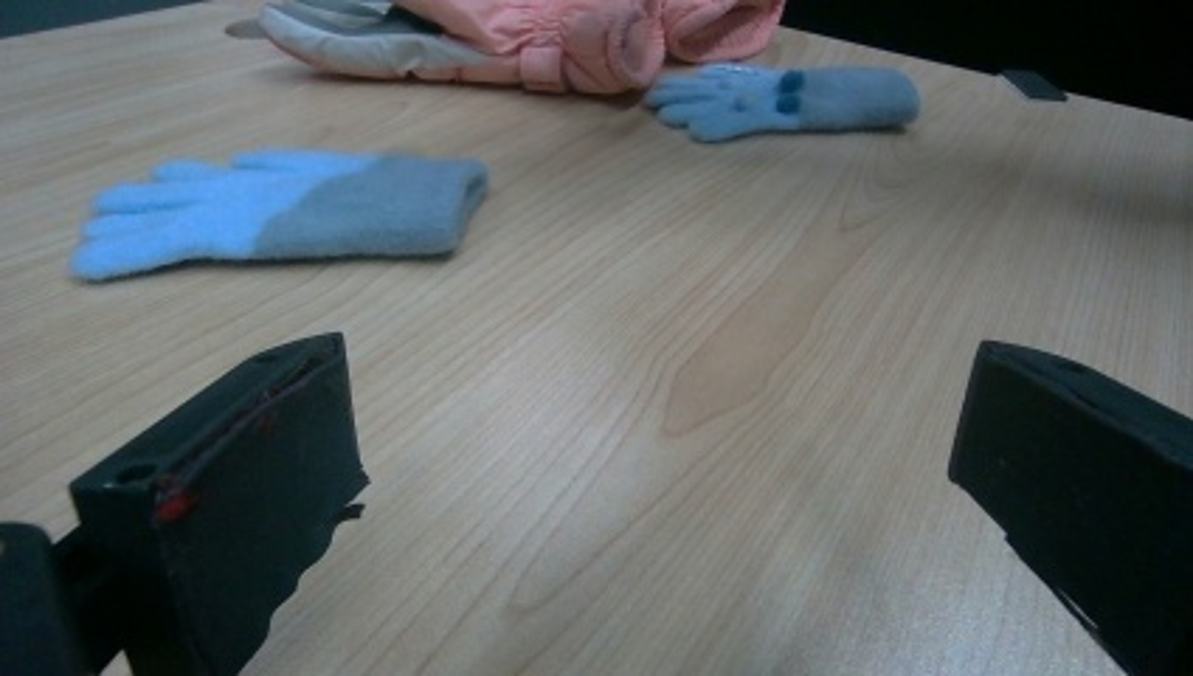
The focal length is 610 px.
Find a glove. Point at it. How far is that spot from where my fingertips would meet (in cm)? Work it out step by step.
Where the fingertips would meet: at (648, 379), depth ≈ 11.4 cm
Glove: at (299, 204), depth ≈ 21.4 cm
Ahead = object depth − fingertip depth = 21.4 − 11.4 = 10.0 cm
Right of the fingertips ≈ -11.4 cm
Down from the fingertips ≈ -5.5 cm
Straight-line distance = √(ahead² + right² + down²) = √(10.0² + (-11.4)² + (-5.5)²) = 16.1 cm
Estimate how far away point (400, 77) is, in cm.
33.5
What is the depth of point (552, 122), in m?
0.30
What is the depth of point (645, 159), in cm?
27.5
